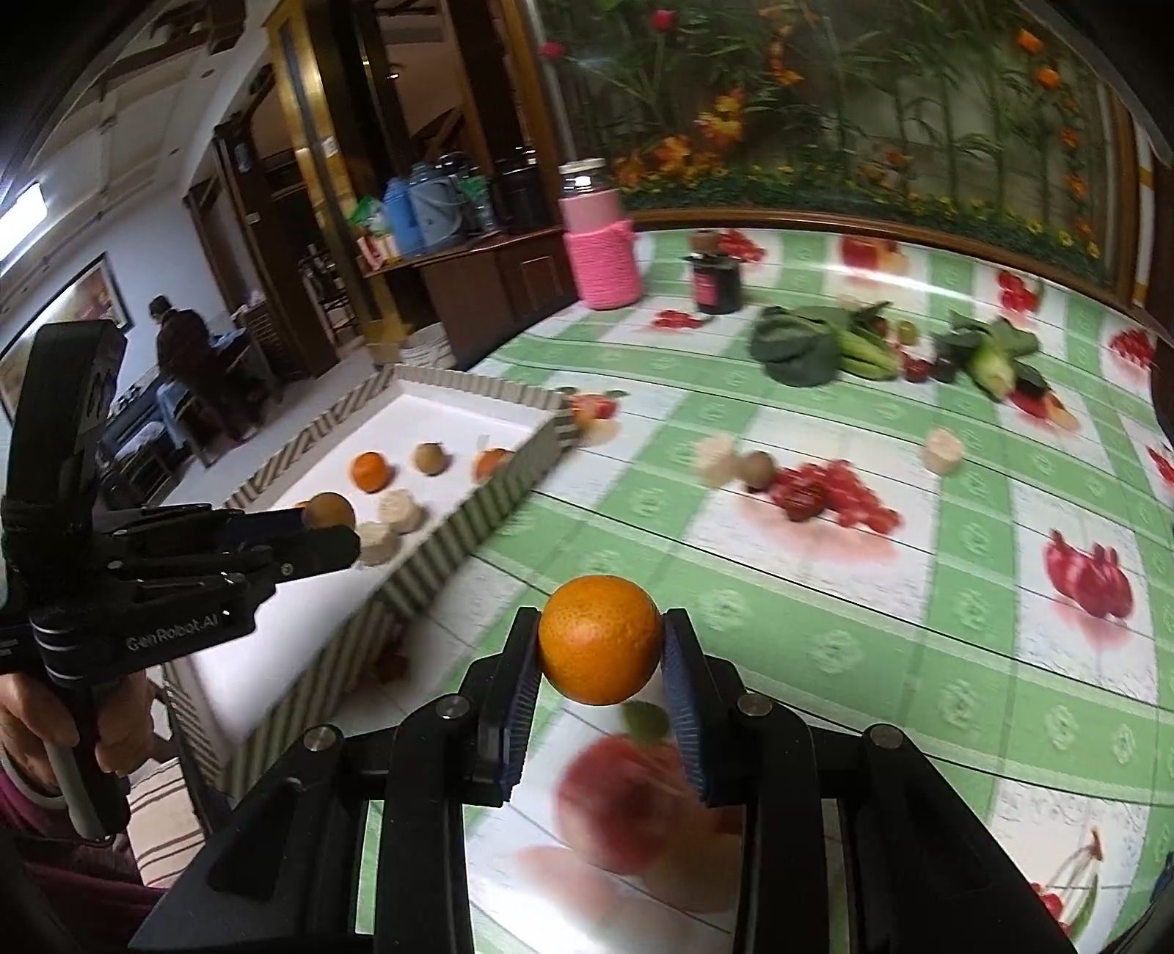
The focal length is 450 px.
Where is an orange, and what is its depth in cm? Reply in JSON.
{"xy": [600, 639], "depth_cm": 10.0}
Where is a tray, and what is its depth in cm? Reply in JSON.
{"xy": [470, 514], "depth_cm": 24.9}
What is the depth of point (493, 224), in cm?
139.9
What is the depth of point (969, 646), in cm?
15.3
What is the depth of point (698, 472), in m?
0.276
